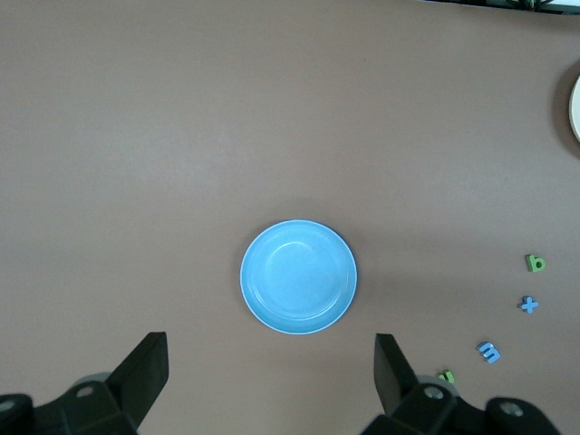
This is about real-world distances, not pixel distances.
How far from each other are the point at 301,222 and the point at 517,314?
0.430m

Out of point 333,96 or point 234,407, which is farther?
point 234,407

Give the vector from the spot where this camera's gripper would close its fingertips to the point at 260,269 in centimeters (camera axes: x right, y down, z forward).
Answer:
(-4.6, 2.2, 45.3)

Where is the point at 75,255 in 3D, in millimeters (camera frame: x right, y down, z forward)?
(-387, 60, 621)

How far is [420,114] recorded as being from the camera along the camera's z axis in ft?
1.980

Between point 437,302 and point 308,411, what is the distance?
1.017 feet

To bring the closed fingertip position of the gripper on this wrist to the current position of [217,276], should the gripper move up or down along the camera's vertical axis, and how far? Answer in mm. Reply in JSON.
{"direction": "down", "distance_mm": 36}

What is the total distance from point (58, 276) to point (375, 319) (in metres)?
0.574

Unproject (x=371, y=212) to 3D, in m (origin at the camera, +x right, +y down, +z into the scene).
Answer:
(0.137, -0.016, 0.617)

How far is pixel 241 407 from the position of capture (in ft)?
2.112

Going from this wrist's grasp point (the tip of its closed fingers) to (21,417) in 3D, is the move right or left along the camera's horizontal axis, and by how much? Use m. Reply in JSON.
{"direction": "left", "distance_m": 0.064}

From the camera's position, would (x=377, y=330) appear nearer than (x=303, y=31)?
No

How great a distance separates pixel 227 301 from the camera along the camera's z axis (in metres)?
0.627

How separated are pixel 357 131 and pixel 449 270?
29.5cm

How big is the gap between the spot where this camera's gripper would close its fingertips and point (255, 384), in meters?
0.535

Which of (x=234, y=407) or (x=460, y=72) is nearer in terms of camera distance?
(x=460, y=72)

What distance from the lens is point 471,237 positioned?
0.621 m

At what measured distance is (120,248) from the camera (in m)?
0.620

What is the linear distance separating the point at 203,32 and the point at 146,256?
1.308ft

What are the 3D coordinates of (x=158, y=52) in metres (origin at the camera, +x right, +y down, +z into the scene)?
(-0.230, -0.289, 0.594)

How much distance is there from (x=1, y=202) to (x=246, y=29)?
0.525 m

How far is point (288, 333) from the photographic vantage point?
0.606 metres

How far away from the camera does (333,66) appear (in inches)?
23.51

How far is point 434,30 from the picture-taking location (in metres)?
0.593

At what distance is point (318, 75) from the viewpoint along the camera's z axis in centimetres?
59.8
